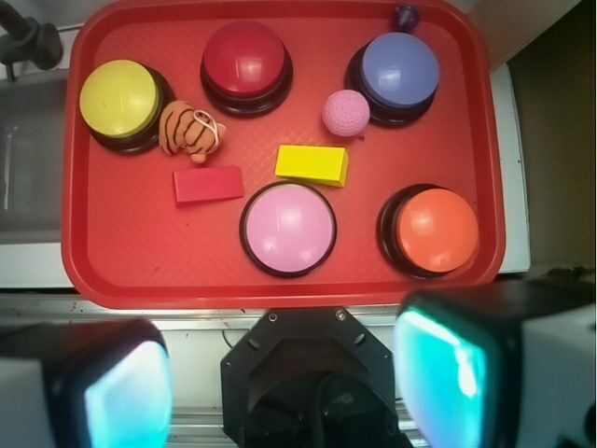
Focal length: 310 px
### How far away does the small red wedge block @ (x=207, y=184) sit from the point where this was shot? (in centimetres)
29.2 centimetres

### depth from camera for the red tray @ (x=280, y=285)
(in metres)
0.295 metres

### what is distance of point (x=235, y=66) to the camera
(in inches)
10.7 inches

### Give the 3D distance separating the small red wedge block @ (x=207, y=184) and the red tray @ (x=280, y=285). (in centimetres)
11.8 centimetres

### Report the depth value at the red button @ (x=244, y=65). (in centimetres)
27.2 centimetres

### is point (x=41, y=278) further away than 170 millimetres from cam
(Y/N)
Y

